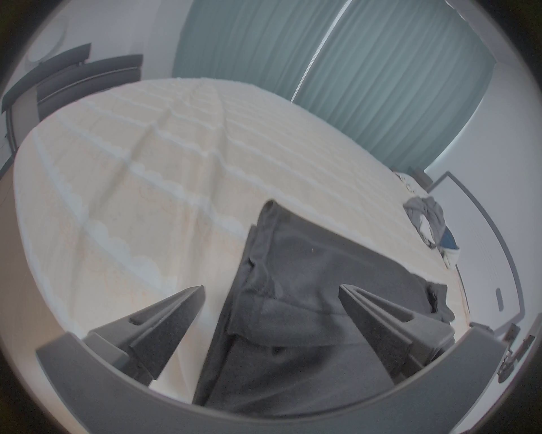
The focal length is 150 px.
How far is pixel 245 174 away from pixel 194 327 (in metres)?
0.168

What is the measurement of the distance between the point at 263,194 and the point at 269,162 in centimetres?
7.8

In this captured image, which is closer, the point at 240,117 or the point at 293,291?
the point at 293,291

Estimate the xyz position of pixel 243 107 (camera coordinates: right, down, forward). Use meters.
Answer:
(-0.077, -0.328, 0.371)

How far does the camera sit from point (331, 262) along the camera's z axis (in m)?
0.136

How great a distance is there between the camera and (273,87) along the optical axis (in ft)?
3.831

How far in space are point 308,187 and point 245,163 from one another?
0.345 feet

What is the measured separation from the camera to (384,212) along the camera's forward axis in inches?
12.86

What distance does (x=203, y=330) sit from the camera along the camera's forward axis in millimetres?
76

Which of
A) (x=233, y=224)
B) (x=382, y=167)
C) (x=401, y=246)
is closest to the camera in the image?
(x=233, y=224)

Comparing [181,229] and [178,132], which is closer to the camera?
[181,229]

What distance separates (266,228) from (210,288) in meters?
0.065

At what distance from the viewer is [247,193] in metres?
0.166

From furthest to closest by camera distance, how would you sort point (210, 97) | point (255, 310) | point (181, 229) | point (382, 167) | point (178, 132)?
point (382, 167)
point (210, 97)
point (178, 132)
point (181, 229)
point (255, 310)

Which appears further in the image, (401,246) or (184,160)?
(401,246)

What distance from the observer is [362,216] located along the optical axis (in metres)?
0.250

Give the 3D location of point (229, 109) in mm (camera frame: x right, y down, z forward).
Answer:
(-103, -274, 315)

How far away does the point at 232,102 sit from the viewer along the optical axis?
1.199ft

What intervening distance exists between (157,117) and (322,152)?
391mm

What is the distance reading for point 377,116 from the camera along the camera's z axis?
104.6 cm

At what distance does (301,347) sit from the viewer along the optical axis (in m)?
0.077

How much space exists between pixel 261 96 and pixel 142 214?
0.858 meters

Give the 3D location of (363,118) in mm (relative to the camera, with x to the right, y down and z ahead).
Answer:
(923, -967, 1116)
